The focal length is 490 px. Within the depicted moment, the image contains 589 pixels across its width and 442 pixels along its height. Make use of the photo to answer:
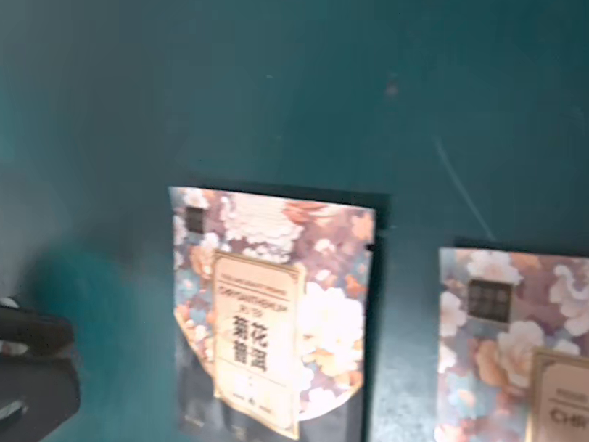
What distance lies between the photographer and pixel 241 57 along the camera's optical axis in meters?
0.162

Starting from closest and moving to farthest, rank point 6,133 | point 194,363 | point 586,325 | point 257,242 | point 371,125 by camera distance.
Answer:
1. point 586,325
2. point 371,125
3. point 257,242
4. point 194,363
5. point 6,133

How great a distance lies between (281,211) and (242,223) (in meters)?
0.017

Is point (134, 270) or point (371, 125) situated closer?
point (371, 125)

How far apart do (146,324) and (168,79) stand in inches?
3.63

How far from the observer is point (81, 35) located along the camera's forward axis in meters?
0.214

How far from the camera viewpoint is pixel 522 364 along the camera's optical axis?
11.8cm

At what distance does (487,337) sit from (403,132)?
52 millimetres

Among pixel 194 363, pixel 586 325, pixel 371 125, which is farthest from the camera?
pixel 194 363

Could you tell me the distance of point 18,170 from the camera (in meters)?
0.255

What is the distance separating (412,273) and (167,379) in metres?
0.111

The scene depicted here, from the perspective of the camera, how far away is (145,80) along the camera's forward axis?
0.624ft

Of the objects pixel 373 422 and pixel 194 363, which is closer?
pixel 373 422

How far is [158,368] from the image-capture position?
0.638ft

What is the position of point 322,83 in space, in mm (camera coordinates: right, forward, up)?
(7, 145, 37)

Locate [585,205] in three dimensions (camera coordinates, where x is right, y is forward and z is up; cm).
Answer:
(6.1, 11.1, 0.3)

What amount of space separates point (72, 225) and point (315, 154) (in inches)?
5.48

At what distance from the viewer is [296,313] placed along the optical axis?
153 millimetres

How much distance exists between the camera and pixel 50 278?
242 mm

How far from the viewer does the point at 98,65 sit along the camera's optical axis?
0.208 m

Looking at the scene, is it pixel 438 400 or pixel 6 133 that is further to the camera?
pixel 6 133

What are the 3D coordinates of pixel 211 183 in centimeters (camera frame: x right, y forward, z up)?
(-3.0, 17.2, 1.2)

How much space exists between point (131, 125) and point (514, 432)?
0.164 metres
